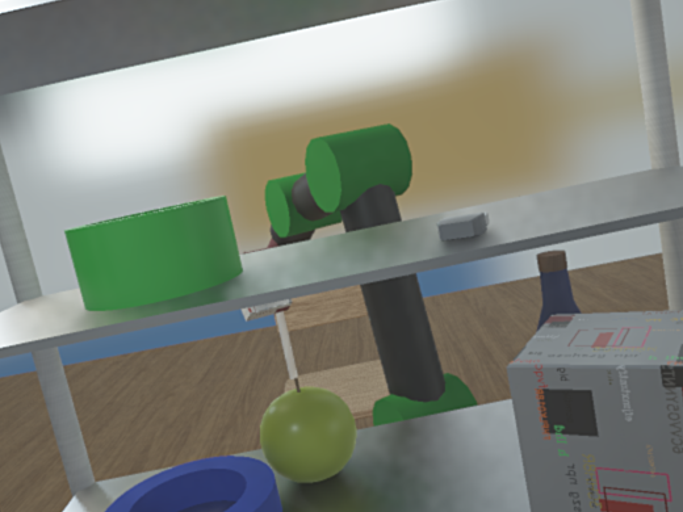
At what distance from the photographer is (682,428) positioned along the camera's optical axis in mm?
198

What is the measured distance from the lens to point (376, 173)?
62.2 cm

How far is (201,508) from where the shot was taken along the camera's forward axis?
0.444m

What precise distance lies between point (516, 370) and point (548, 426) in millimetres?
21

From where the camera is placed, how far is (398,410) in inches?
24.31

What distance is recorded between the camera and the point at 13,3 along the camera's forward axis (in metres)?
0.295

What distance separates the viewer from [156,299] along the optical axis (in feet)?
1.169

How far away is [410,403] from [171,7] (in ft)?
1.376

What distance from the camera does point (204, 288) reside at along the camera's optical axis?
367 mm

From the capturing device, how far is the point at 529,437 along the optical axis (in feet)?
0.735

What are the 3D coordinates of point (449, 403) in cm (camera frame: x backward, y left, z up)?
(-63.3, -10.4, -14.2)

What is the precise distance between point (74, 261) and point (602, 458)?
293mm

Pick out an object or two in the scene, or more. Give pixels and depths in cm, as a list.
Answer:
- plug [462, 226]: 35.4 cm

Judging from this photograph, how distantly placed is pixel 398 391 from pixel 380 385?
140.5 cm

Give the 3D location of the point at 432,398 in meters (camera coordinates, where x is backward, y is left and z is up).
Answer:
(-0.630, -0.087, -0.137)

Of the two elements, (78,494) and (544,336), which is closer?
(544,336)
